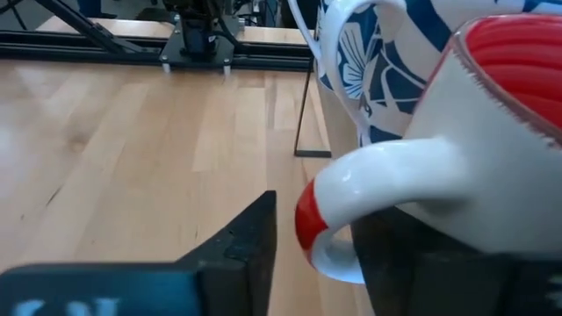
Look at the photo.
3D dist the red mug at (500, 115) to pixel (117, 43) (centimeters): 57.6
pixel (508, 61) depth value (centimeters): 8.6
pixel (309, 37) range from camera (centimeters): 21.7
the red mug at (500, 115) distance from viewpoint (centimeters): 5.5
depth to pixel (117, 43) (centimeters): 48.9
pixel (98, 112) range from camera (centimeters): 41.6
